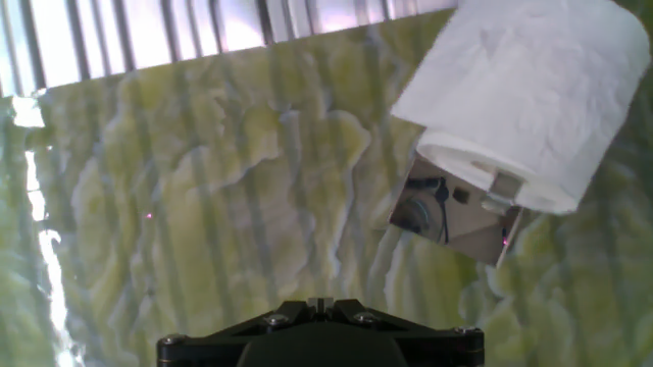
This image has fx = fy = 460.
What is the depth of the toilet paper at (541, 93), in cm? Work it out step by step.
Real span: about 12.6 cm
Edge pixels: (439, 36), (615, 134)
Span in pixels = sqrt((615 - 439)^2 + (134 - 36)^2) = 201 px
Distance = focal length * real span / span in pixels = 460 * 12.6 / 201 = 28.8 cm
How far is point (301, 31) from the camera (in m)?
0.387
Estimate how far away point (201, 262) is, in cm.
39.3
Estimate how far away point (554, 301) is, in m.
0.379
